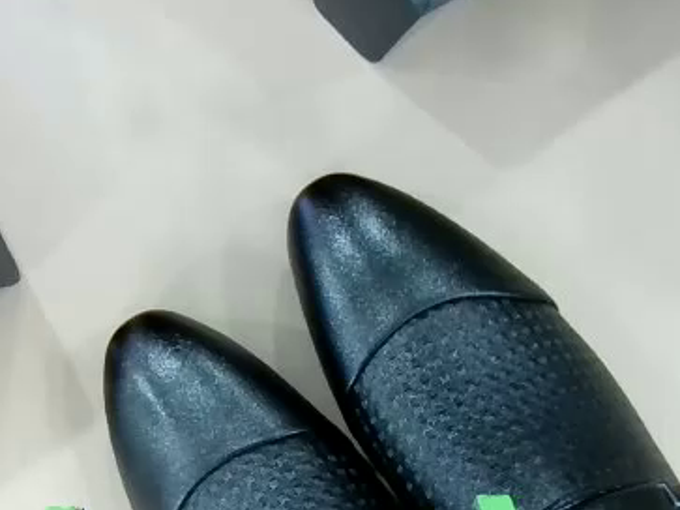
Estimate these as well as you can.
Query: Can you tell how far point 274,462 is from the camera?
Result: 19.8 cm.
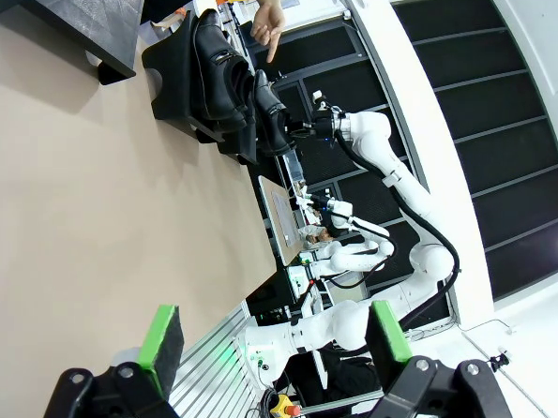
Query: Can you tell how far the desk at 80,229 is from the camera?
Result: 32.3 cm.
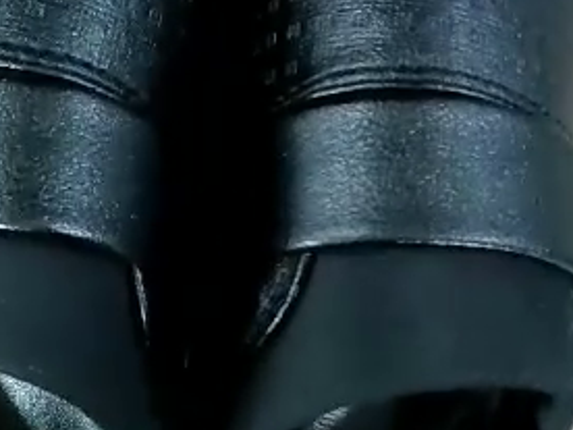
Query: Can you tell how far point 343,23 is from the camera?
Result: 11.0 cm.
